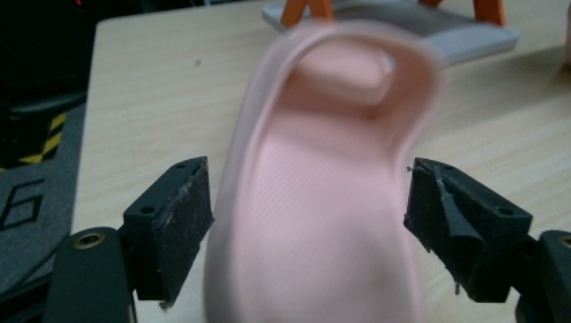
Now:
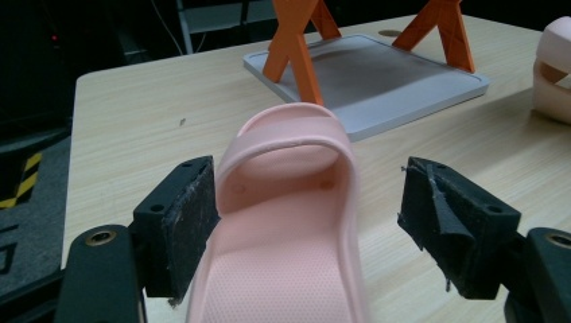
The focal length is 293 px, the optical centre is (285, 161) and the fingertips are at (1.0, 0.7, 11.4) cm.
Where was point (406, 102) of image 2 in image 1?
[428, 51]
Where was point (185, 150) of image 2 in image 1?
[201, 88]
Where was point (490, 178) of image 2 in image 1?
[511, 122]
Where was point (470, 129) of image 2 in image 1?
[496, 79]
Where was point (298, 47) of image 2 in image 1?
out of view
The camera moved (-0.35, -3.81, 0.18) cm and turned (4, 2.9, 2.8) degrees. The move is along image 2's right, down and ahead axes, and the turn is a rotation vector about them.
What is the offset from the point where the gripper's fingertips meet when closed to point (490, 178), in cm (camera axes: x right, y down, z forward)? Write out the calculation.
Match in image 1: (511, 122)
Lens distortion: small
Without the rotation = (511, 122) rotated by (-4, -2.9, -2.8) degrees = (485, 134)
Shift in y = 134 − 178 = -44 px
Pixels from centre = 134 − 161 = -27 px
Depth = (focal length × move down − pixels from centre × move ahead) / shift = (293 × (-3.81) − (-27) × 0.18) / (-44) = (-1116.33 − (-4.86)) / (-44) = -1111.47 / (-44) = 25.3 cm
Right of the camera ≈ 17.9 cm
Down from the camera ≈ 1.5 cm
Offset = (right, down, depth) − fingertips = (17.9, 1.5, 25.3) − (1.0, 0.7, 11.4) = (16.9, 0.8, 13.9) cm
Would the fingertips close on that exact spot? no
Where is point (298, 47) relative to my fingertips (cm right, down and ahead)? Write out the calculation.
Match in image 1: out of view, so can't triangulate
Depth by eye ≈ 29.4 cm
Right of the camera = (x − centre x) × depth / focal length = (298 − 285) × 29.4 / 293 = 1.3 cm
Down from the camera = (y − centre y) × depth / focal length = (47 − 161) × 29.4 / 293 = -11.4 cm
Offset = (right, down, depth) − fingertips = (1.3, -11.4, 29.4) − (1.0, 0.7, 11.4) = (0.3, -12.1, 18.0) cm
Would the fingertips close on that exact spot? no
